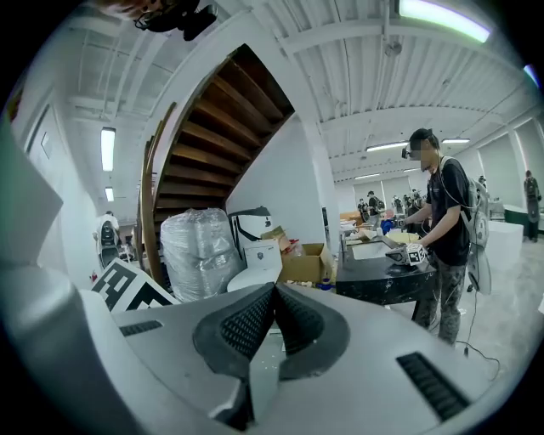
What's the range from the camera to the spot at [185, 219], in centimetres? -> Maybe 116.4 cm.
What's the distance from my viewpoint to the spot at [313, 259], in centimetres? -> Somewhere near 154.5 cm.
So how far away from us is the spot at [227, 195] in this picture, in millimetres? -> It's 2871 mm away.
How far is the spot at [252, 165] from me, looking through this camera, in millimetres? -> It's about 2556 mm away.
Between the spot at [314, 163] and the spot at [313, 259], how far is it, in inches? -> Just about 68.2 in.
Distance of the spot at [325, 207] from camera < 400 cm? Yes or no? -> yes
